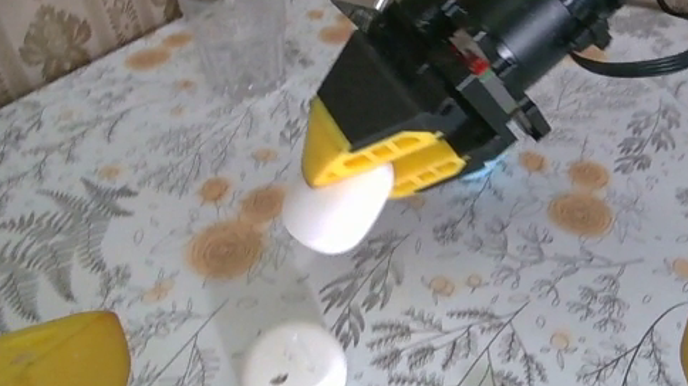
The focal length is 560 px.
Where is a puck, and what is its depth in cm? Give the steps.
Position in the image: (294, 373)
Edges: (242, 375), (346, 375)
Span in the image = 346 - 242 = 104 px
Physical span ~ 4.6 cm
Depth = focal length * physical span / span in the image = 560 * 4.6 / 104 = 24.8 cm
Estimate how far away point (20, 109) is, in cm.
45.2
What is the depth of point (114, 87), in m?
0.480
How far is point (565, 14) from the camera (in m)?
0.228
